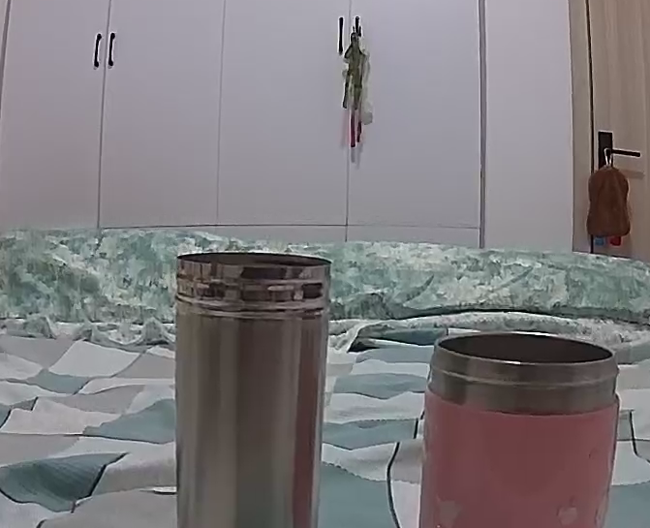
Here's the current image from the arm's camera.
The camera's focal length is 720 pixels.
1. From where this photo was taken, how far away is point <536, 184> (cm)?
234.9 cm.
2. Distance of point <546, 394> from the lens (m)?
0.267 m.
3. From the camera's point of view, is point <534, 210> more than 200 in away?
No.
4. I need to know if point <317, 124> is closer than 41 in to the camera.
No.
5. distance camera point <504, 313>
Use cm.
111.9 cm.
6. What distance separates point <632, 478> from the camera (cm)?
46.9 cm.
